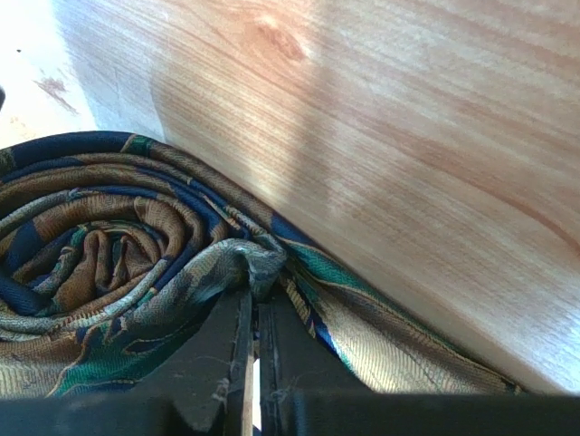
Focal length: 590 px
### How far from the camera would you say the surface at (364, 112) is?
~0.091 m

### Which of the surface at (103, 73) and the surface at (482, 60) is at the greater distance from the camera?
the surface at (103, 73)

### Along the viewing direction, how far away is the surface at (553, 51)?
~0.064 m

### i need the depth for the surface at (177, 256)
~0.132 m

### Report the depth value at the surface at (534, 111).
~0.071 m

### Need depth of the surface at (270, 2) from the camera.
~0.088 m

